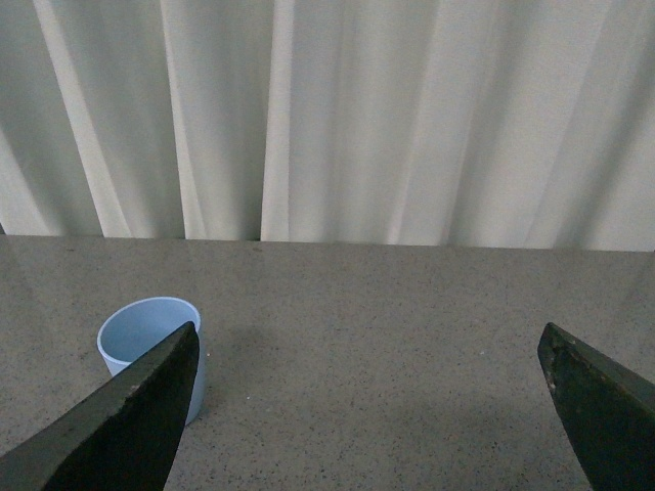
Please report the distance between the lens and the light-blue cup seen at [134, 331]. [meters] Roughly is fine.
0.36 meters.

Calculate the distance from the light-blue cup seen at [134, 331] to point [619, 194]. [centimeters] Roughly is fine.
68 centimeters.

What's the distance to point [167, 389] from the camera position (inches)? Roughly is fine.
3 inches.

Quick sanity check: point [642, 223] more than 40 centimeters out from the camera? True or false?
True.

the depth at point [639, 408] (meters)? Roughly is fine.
0.07 meters.

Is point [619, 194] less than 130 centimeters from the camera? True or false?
True.

